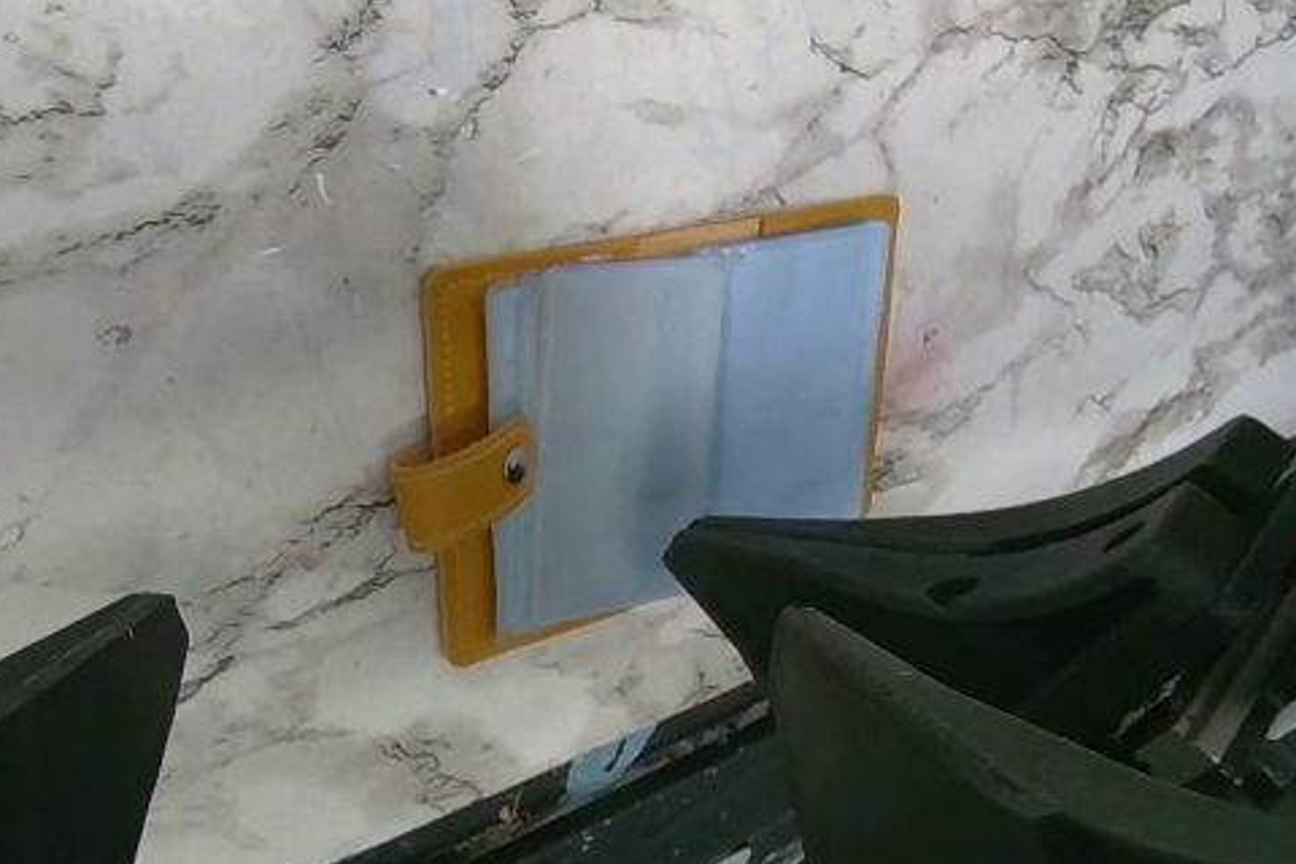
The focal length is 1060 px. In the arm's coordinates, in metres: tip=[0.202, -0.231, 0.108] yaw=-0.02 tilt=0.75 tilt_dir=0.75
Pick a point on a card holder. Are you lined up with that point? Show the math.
Card holder: at (625, 387)
Where the gripper would land, going straight down: (223, 450)
Offset right in the image: about 0.100 m
Offset up in the image: about 0.001 m
Image right, in the arm's axes = (cos(yaw), sin(yaw)) = (cos(-0.02), sin(-0.02)) = (1.000, -0.020)
Image up, in the arm's axes = (-sin(yaw), cos(yaw)) = (0.020, 1.000)
Move = offset right * image right + offset up * image up = 0.100 * (1.000, -0.020) + 0.001 * (0.020, 1.000) = (0.100, -0.001) m
Target = tip + move = (0.202, -0.231) + (0.100, -0.001) = (0.302, -0.232) m
Length of the move = sqrt(0.100^2 + (-0.001)^2) = 0.100 m
Lined up (within 0.02 m)? 0.100 >= 0.02, so no
